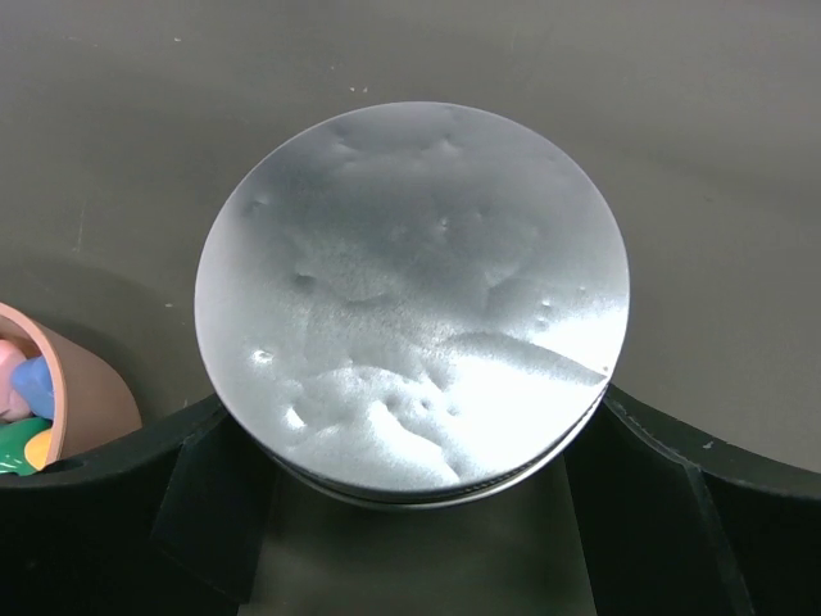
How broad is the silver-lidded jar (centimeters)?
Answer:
7.8
